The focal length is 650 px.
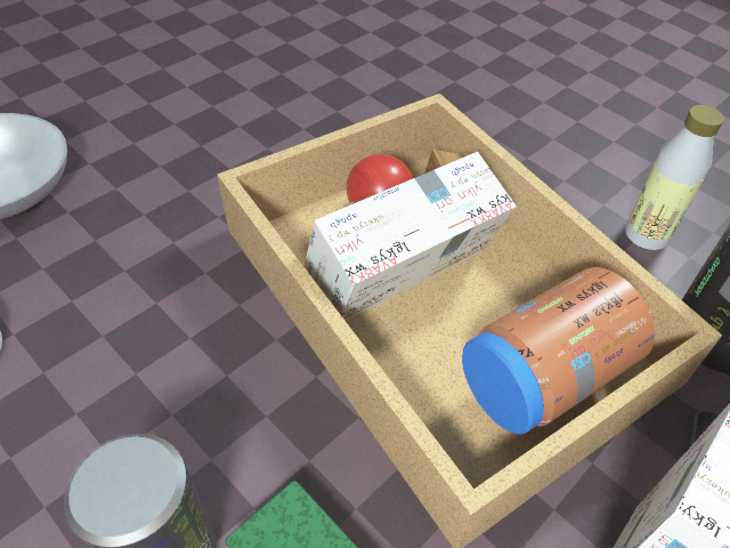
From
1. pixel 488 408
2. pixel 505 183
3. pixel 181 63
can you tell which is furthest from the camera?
pixel 181 63

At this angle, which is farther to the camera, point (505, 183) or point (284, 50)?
point (284, 50)

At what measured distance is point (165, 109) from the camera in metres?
0.80

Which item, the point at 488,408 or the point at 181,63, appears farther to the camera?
the point at 181,63

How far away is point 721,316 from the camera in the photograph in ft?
1.75

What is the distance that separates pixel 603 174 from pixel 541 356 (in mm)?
374

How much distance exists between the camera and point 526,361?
0.46m

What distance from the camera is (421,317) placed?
60.3 centimetres

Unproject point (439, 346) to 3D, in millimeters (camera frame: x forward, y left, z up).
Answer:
(583, -67, -65)

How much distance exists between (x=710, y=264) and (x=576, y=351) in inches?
6.87

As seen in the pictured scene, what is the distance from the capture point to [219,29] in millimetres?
923

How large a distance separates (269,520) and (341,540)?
0.05m

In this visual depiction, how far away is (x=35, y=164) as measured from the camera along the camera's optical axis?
723mm

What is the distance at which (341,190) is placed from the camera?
2.329ft

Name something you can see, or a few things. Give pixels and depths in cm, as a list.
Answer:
- bottle (674, 179): 59.9 cm
- can (136, 498): 37.3 cm
- box (406, 234): 54.0 cm

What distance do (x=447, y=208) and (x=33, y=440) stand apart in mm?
379

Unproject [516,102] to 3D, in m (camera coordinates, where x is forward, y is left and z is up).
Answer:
(0.832, -0.195, 0.222)

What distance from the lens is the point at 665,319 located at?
1.762 feet
